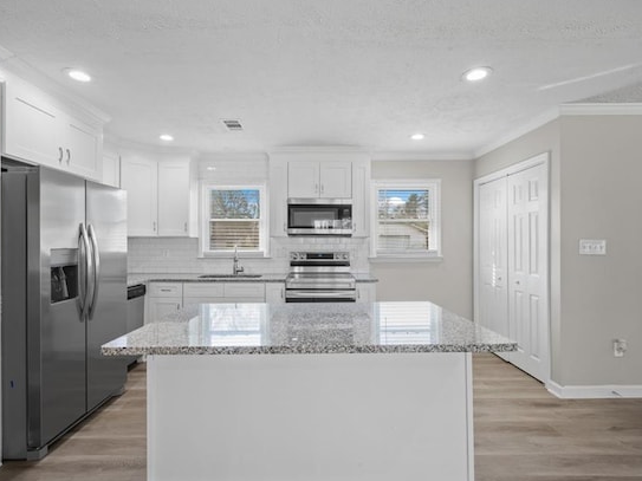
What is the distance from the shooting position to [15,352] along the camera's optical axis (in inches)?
94.8

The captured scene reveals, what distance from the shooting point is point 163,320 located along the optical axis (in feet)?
6.95

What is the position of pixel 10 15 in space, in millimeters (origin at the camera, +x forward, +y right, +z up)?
(2077, -1534, 1107)

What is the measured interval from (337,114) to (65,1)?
215 centimetres

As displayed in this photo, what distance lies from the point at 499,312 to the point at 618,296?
1258 mm

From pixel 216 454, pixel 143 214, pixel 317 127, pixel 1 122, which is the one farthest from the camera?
pixel 143 214

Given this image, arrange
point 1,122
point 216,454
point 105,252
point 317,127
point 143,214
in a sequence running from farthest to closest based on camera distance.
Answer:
point 143,214, point 317,127, point 105,252, point 1,122, point 216,454

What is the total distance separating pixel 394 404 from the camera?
6.07 feet

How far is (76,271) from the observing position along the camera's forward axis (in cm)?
284

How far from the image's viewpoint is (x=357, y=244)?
208 inches

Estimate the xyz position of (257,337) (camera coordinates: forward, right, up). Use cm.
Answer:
(172, -26, -39)

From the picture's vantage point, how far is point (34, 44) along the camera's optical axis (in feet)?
7.77

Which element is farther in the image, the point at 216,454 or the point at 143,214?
the point at 143,214

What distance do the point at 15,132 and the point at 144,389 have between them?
226 centimetres

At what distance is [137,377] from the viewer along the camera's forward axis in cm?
400

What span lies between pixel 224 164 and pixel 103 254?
2.39 metres

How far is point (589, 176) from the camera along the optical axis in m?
3.54

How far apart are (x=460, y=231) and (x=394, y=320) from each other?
11.8 feet

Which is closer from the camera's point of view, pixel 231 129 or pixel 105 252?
pixel 105 252

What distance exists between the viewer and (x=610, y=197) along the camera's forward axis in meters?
3.55

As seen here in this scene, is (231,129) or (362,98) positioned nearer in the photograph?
(362,98)

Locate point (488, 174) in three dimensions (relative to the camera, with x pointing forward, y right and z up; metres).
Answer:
(4.93, 1.91, 0.76)

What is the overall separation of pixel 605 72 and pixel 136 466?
3.82 meters
